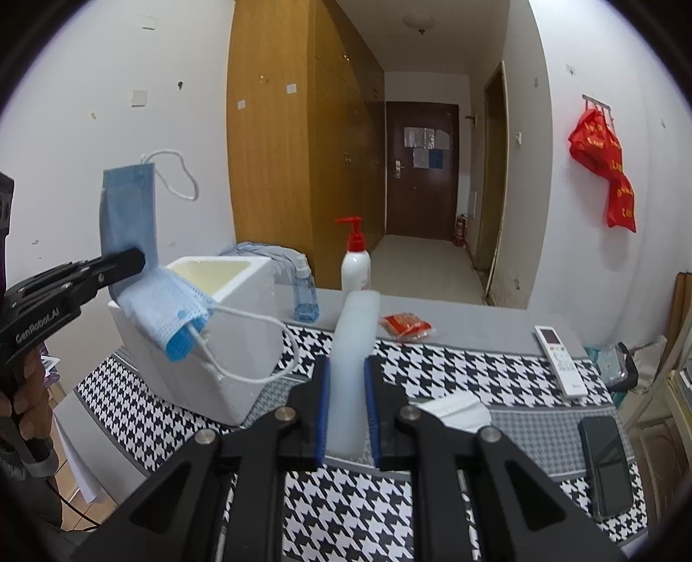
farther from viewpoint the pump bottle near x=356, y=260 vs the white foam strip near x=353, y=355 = The pump bottle.
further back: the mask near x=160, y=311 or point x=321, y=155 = Point x=321, y=155.
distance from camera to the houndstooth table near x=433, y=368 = 37.6 cm.
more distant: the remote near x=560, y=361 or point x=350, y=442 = The remote near x=560, y=361.
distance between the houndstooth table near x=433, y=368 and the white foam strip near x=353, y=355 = 29.2 cm.
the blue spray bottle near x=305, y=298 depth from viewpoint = 48.7 cm.
